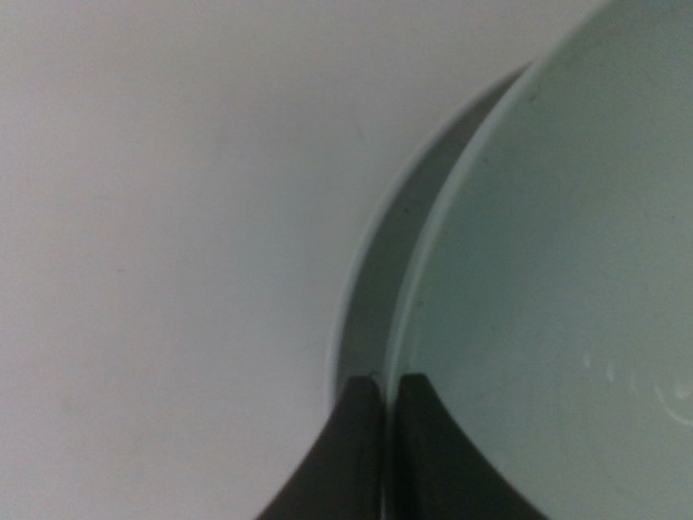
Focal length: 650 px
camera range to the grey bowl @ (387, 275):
7 inches
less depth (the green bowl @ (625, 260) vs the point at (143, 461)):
the green bowl @ (625, 260)
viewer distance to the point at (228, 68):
7 inches
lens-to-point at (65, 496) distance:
7 inches
